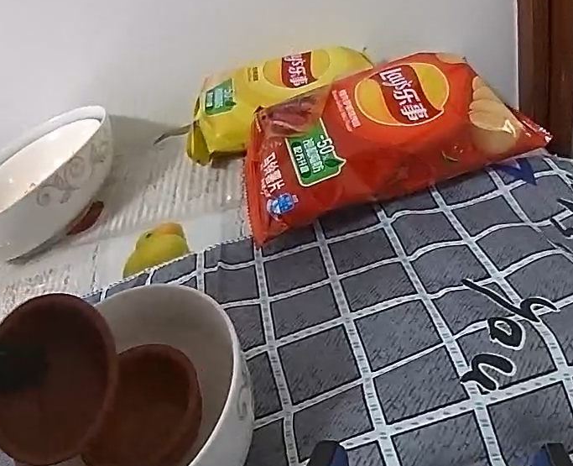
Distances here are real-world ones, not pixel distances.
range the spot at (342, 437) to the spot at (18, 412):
15 centimeters
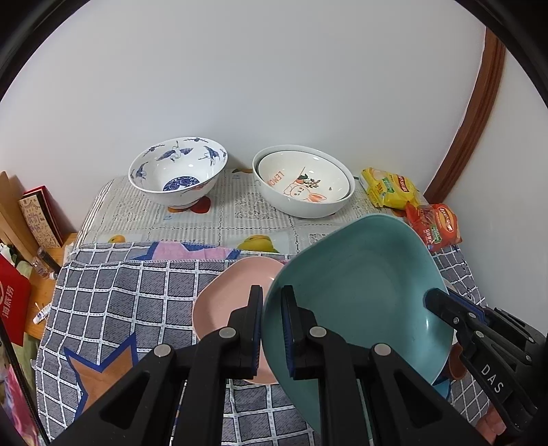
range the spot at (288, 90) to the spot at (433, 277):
40 centimeters
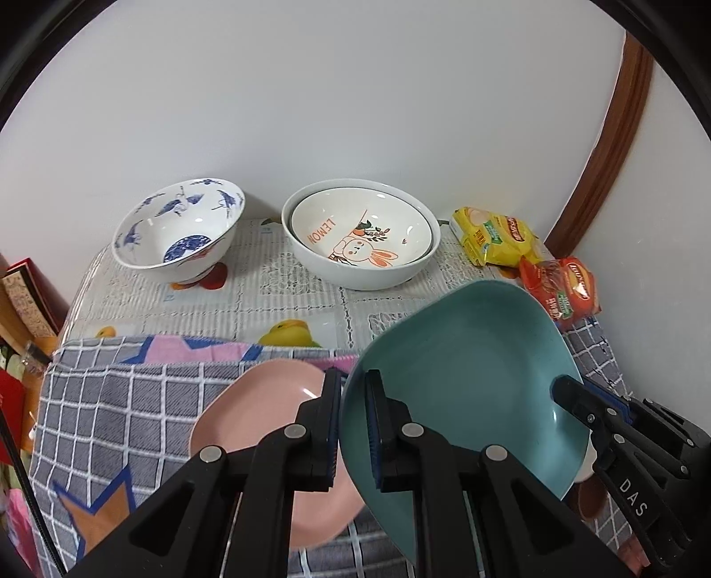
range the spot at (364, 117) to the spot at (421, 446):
39 centimeters
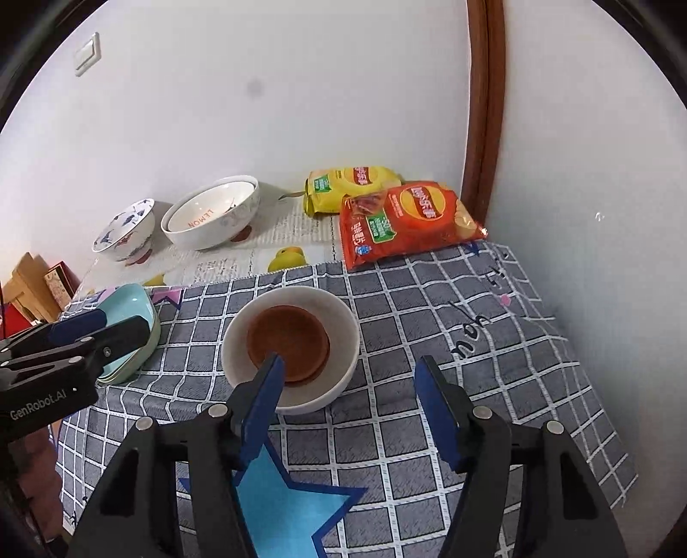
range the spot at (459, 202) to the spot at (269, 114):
38 centimeters
